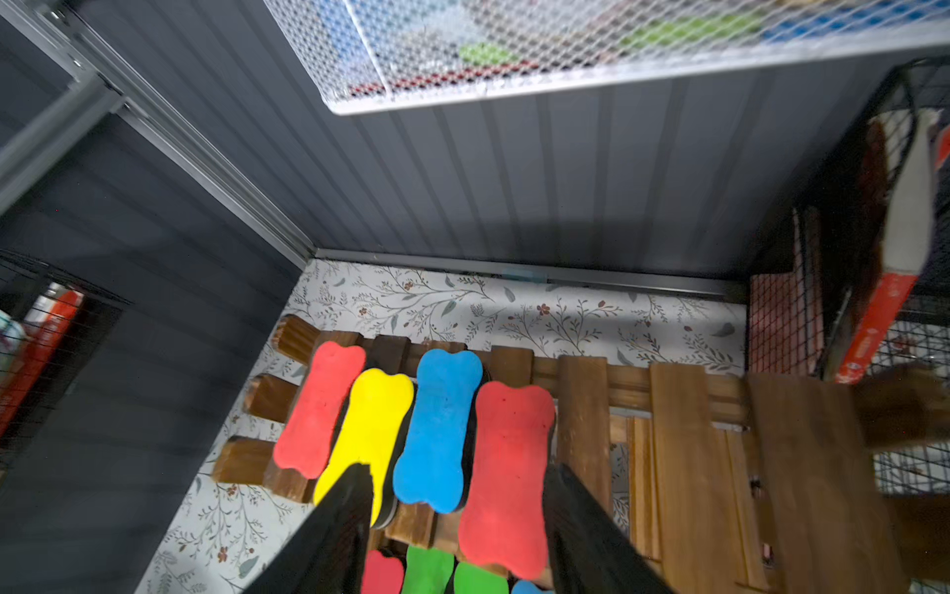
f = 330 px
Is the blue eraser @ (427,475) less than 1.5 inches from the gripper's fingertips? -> no
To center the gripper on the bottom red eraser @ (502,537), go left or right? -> right
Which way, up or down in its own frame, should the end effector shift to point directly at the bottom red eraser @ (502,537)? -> down
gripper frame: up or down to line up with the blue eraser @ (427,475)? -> down
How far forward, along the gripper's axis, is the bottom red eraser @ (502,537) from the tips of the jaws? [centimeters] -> 1.7
